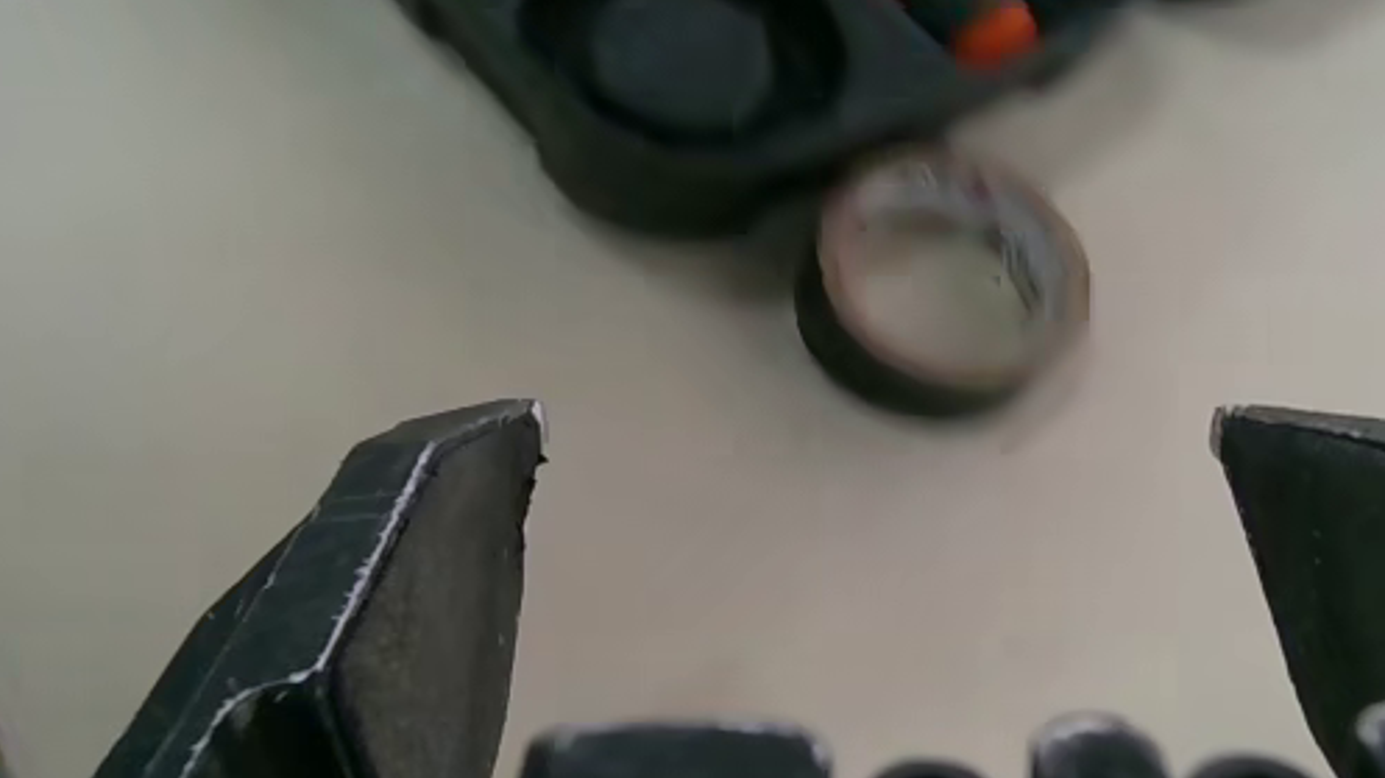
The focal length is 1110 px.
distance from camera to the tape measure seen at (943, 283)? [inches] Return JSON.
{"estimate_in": 7.8}

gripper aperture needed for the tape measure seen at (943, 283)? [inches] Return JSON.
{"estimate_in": 2.1}

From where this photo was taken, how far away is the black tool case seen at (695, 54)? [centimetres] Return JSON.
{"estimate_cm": 19.8}

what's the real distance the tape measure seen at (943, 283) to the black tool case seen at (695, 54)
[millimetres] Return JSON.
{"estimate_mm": 61}

